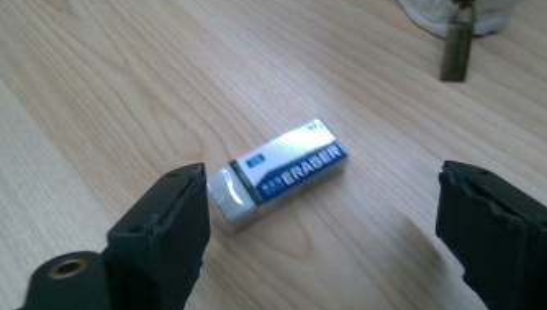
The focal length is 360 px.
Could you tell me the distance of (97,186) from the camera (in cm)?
12.3

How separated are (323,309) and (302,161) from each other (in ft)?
0.142

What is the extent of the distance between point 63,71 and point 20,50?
2.5 cm

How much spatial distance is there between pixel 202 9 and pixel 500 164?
140mm

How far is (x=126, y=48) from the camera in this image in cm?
15.5

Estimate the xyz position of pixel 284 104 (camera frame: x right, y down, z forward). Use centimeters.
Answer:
(0.4, -1.9, 13.6)

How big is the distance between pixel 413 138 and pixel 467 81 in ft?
0.123

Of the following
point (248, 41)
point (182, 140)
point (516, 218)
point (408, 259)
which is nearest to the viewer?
point (516, 218)

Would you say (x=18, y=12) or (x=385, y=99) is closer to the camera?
(x=385, y=99)

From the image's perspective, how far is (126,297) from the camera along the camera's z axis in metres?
0.064

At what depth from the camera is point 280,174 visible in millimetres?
108

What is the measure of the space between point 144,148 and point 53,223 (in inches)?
1.45

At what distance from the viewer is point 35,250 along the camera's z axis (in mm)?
113

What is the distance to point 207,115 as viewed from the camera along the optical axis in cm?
13.5

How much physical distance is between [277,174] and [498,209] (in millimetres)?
60

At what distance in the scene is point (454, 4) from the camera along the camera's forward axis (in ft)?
0.460

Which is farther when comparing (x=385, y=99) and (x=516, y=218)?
(x=385, y=99)

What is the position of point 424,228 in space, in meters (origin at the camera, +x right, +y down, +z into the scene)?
(0.048, 0.023, 0.109)

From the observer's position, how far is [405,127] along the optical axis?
5.04 inches

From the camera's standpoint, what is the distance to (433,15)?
149mm

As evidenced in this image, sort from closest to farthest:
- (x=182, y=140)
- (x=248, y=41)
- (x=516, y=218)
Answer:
(x=516, y=218)
(x=182, y=140)
(x=248, y=41)

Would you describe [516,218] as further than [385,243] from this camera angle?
No

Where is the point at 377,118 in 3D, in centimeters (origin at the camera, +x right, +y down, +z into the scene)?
(3.9, -1.3, 13.0)
